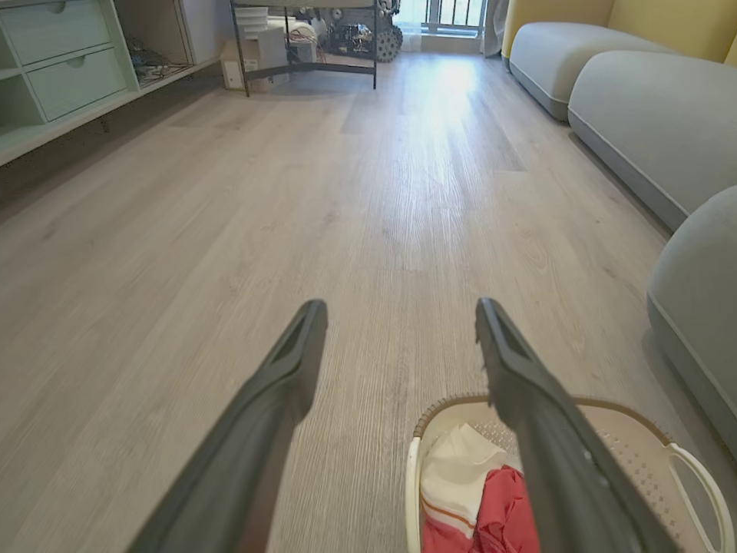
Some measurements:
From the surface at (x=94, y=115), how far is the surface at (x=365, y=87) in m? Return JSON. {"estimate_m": 1.40}
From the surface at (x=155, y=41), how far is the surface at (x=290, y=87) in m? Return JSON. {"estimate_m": 0.69}
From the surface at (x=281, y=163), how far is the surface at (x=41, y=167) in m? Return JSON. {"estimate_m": 0.84}
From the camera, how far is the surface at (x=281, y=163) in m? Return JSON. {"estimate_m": 1.38}
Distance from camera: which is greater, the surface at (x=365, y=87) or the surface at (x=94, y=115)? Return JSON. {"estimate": "surface at (x=365, y=87)"}
